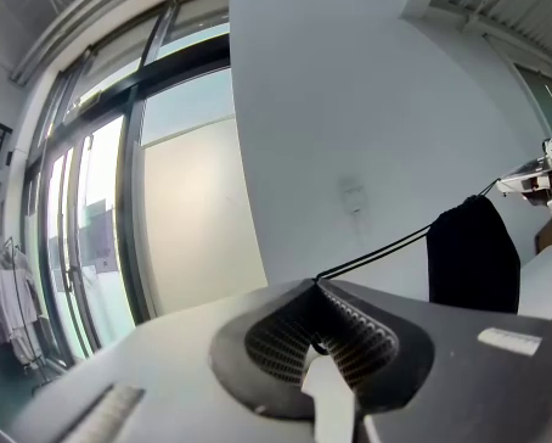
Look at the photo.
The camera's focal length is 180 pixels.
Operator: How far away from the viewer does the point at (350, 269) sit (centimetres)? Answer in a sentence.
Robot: The distance from the camera to the point at (350, 269) is 61.3 cm.
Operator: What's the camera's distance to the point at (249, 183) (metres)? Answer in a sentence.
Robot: In camera coordinates, the point at (249, 183) has a depth of 0.673 m.
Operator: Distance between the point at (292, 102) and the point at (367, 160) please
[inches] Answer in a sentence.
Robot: The distance of the point at (292, 102) from the point at (367, 160) is about 15.8 in.
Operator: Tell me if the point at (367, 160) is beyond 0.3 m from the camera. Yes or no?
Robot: yes
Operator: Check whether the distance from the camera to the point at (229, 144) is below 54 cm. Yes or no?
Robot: no
